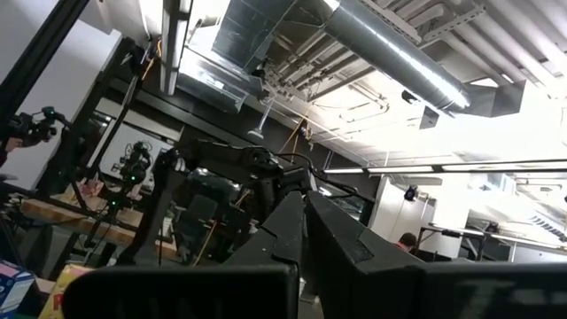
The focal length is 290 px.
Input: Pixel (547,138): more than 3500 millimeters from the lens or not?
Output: no
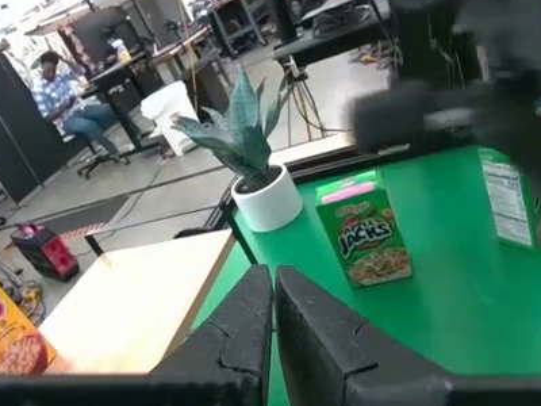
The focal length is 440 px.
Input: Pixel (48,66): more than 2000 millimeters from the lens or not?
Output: yes
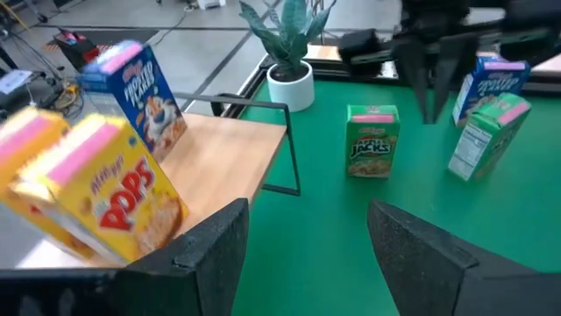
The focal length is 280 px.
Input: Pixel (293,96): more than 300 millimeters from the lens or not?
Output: yes
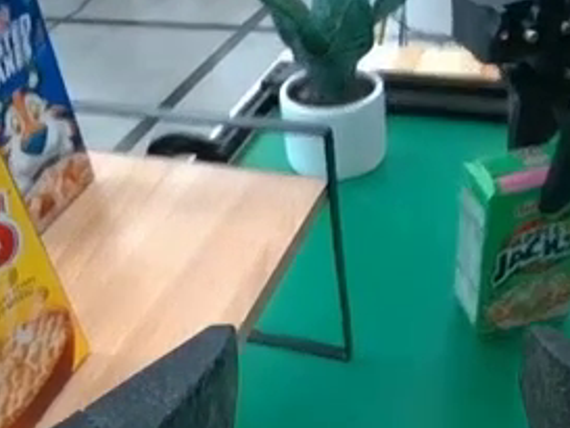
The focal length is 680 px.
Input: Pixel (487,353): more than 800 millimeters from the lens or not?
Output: no
